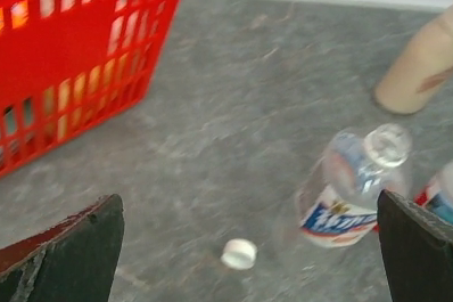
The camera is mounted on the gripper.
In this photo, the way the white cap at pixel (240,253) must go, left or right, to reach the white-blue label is right.
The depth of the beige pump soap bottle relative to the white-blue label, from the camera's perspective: farther.
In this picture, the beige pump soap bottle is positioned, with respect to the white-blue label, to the right.
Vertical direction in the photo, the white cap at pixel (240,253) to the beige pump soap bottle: up.
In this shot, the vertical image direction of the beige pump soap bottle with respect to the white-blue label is up.
